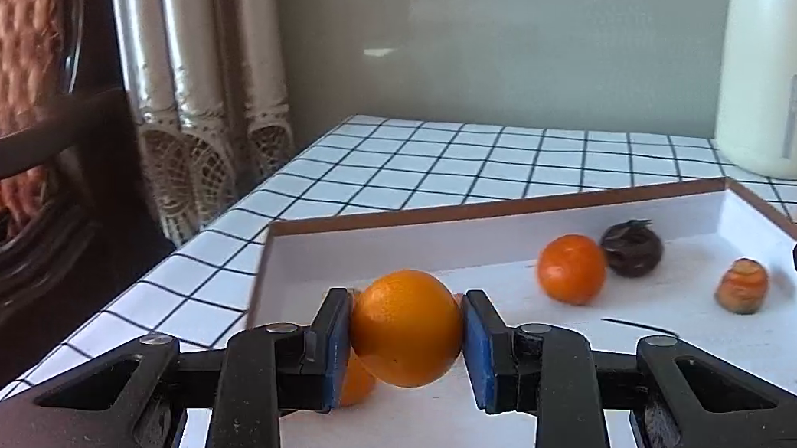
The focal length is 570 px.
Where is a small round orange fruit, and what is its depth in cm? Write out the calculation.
Pixel: (406, 326)
Opposite edges: (406, 270), (406, 387)
Span in the image = 387 - 270 = 117 px
True span ≈ 3.0 cm
Depth = focal length · true span / span in the image = 570 · 3.0 / 117 = 14.6 cm
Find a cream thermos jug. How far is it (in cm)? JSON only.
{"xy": [784, 43], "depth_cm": 43.1}
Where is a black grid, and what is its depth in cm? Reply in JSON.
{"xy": [371, 164], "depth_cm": 57.1}
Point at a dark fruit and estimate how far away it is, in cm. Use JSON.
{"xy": [631, 246], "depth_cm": 34.9}
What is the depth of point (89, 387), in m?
0.08
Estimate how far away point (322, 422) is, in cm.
25.5
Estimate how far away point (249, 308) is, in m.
0.28
